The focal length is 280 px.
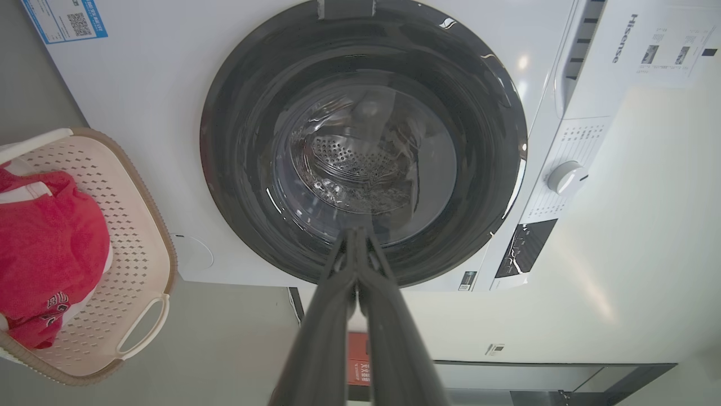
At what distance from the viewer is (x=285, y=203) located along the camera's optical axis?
0.50 metres

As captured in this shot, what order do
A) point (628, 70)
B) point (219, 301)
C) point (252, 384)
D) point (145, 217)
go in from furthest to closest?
point (252, 384), point (219, 301), point (145, 217), point (628, 70)

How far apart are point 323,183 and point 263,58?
22.6 cm

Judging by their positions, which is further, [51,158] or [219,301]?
[219,301]

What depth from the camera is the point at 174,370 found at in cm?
68.1

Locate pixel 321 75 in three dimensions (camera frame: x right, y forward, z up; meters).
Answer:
(-0.049, 0.375, 0.165)

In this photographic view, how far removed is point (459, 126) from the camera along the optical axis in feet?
1.31

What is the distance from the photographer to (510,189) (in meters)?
0.42

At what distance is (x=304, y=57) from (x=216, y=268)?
0.53m

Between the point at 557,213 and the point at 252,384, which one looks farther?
the point at 252,384

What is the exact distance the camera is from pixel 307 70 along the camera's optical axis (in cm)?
36.5

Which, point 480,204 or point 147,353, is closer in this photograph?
point 480,204

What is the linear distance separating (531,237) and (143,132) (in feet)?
2.34

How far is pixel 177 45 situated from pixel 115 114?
0.18 m

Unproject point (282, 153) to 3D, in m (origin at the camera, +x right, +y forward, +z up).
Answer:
(-0.124, 0.455, 0.072)

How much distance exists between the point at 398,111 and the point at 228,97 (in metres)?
0.24

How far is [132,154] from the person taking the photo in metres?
0.48

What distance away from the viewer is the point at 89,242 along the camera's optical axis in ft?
1.34

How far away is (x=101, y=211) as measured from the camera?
43.2 centimetres

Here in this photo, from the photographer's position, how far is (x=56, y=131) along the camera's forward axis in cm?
29.0

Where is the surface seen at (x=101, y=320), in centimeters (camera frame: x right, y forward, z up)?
(-41.2, 42.9, -19.8)

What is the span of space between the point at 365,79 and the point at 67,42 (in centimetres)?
44.0

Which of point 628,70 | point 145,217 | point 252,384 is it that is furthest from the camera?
point 252,384
